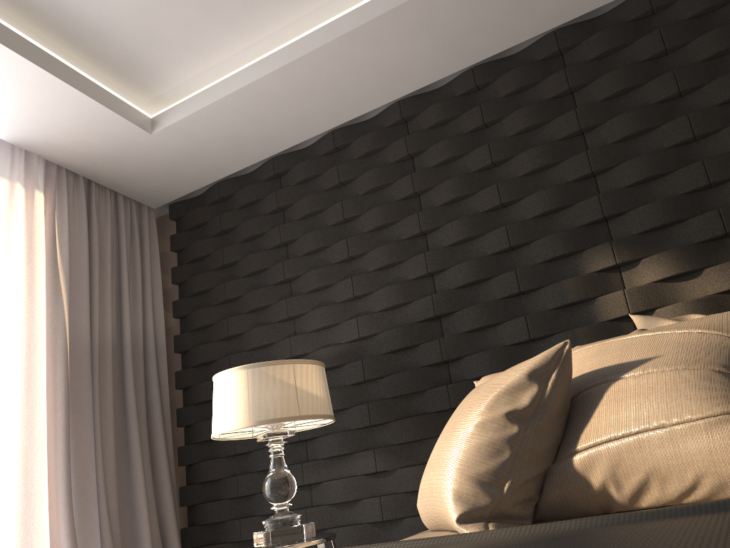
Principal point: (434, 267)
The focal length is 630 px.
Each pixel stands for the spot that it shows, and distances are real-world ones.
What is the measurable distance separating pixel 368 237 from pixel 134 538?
1765 millimetres

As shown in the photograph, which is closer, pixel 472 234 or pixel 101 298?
pixel 472 234

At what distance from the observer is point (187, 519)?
3.26 m

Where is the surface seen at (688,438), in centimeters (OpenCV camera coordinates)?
(49, 33, 122)

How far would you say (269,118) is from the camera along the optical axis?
305 centimetres

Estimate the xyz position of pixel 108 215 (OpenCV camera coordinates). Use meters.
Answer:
(-1.76, -0.28, 3.38)

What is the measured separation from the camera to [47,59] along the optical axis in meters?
2.51

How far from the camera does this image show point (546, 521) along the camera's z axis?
1.39 m

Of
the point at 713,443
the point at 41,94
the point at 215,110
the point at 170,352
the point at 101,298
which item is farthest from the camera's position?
the point at 170,352

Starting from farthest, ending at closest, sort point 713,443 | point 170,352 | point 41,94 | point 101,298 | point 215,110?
point 170,352, point 101,298, point 215,110, point 41,94, point 713,443

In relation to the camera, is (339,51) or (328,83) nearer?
(339,51)

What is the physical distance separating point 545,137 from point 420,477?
1533mm

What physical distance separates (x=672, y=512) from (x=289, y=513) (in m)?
1.70

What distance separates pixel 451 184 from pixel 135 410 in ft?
6.27

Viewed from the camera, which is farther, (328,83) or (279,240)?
(279,240)

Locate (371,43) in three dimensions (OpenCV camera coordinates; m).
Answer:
(-0.26, -0.95, 2.65)

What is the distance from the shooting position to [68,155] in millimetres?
3068

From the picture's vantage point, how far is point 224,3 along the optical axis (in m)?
2.55

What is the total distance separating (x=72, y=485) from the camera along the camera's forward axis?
2737 mm

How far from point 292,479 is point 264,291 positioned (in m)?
1.16

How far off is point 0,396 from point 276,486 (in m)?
1.25

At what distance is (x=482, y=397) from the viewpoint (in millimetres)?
1460

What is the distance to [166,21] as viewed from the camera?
8.49 feet
